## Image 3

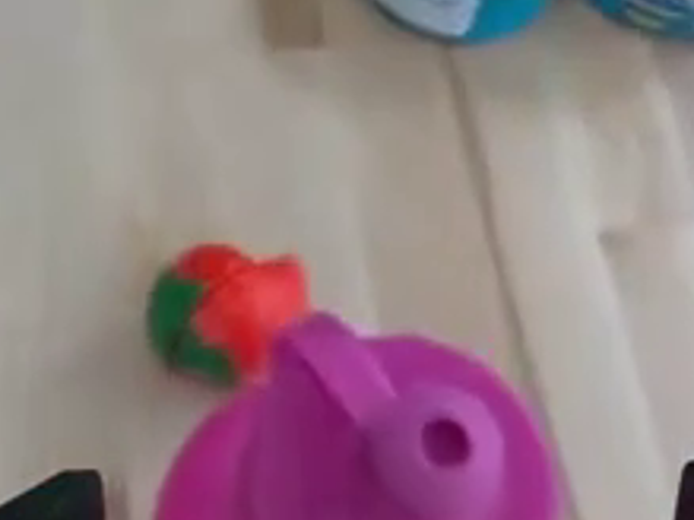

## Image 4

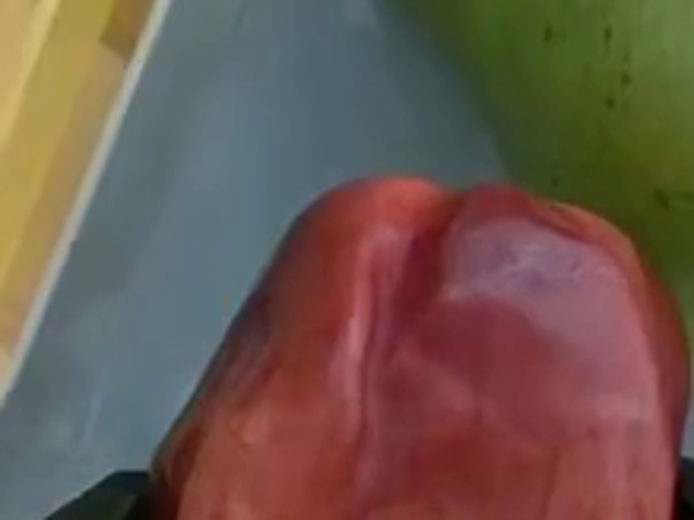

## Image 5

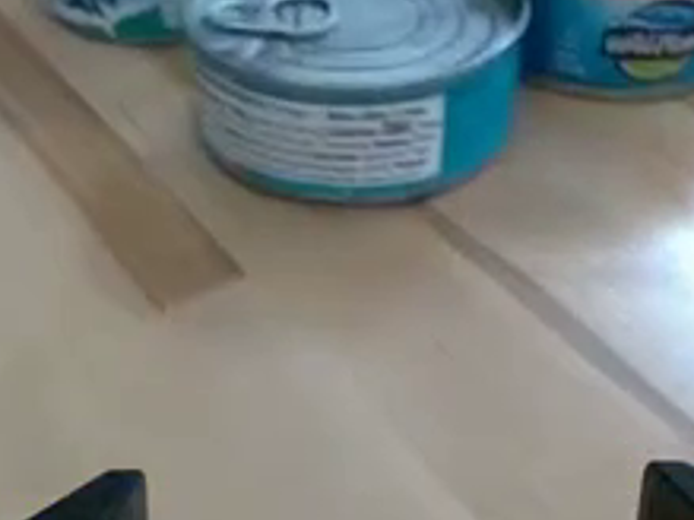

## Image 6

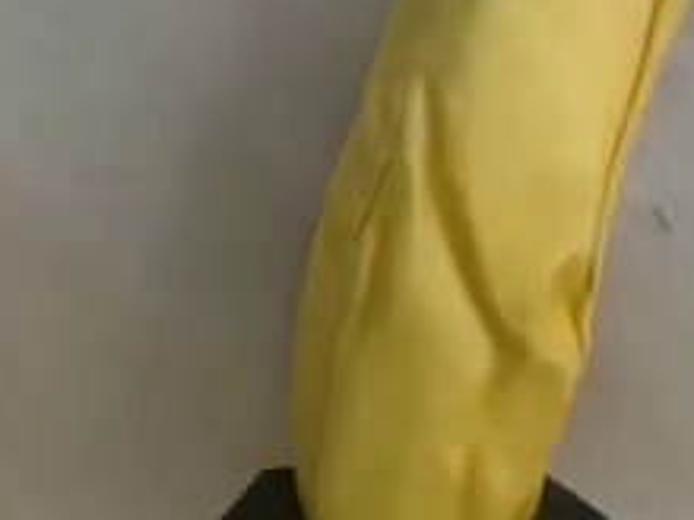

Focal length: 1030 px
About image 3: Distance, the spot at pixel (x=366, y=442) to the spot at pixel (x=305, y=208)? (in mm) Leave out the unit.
236
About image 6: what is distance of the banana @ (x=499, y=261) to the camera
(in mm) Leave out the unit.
88
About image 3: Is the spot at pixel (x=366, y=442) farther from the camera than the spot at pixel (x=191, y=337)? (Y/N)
N
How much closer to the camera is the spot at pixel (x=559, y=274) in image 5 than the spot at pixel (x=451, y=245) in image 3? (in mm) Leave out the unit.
136
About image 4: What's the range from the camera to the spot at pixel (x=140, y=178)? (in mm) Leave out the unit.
163
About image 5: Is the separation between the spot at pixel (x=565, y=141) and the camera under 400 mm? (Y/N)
Y
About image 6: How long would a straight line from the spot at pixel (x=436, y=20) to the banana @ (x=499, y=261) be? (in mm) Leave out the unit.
21
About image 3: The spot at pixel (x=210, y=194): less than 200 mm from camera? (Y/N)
N
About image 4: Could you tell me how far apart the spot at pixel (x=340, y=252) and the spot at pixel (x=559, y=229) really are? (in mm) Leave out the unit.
20
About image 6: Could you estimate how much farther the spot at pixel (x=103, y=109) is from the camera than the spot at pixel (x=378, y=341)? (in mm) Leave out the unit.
27
